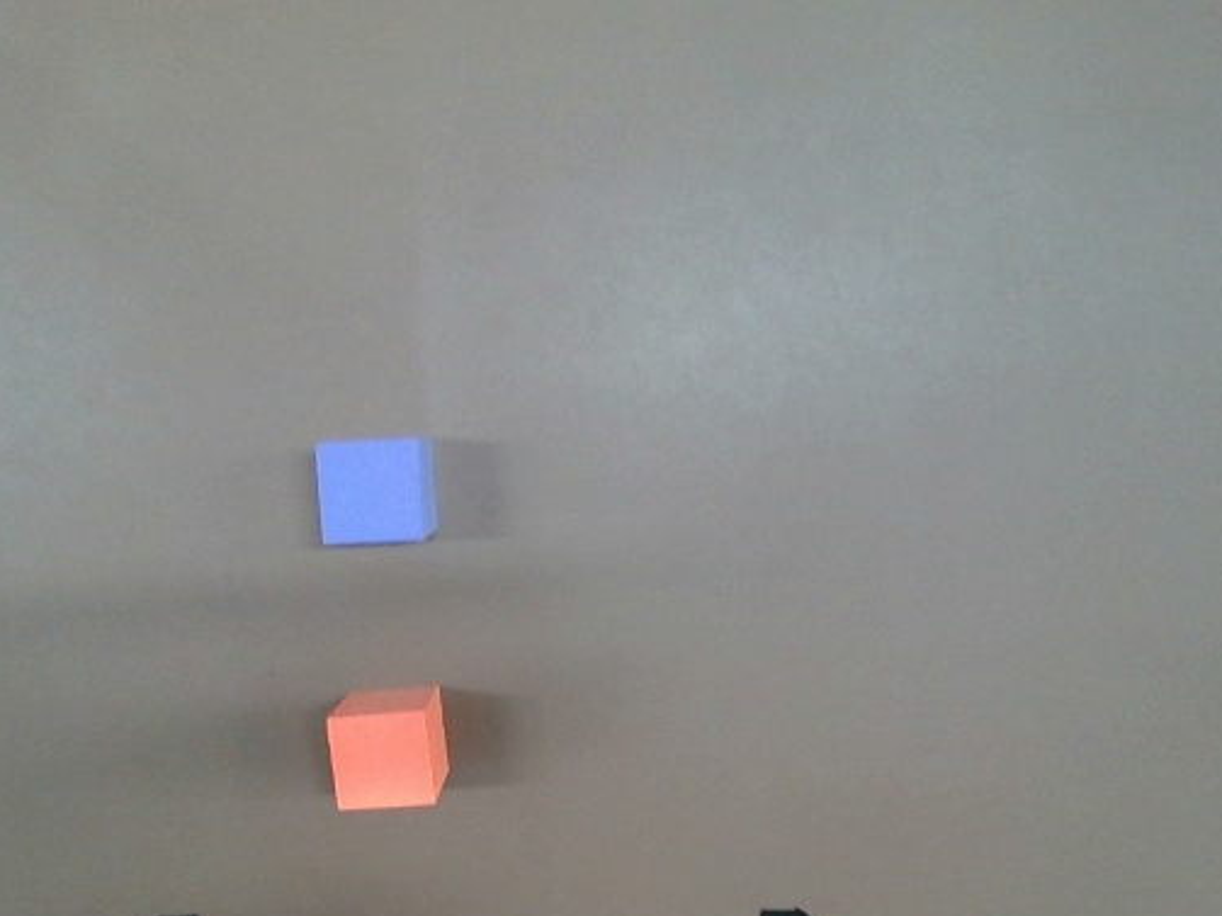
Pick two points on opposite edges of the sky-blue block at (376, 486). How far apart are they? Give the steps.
True size ≈ 6.0 cm
Edge pixels: (374, 438), (379, 542)
Size in the image = √((379 - 374)² + (542 - 438)²) = 104 px
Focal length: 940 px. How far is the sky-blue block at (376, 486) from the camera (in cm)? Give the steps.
Depth = focal length · true size / size in the image = 940 · 6.0 / 104 = 54.2 cm
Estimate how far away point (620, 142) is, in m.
0.565
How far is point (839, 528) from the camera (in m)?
0.601
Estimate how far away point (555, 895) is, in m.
0.657
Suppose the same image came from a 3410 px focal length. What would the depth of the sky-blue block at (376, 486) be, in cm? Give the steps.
Depth = focal length · true size / size in the image = 3410 · 6.0 / 104 = 196.7 cm
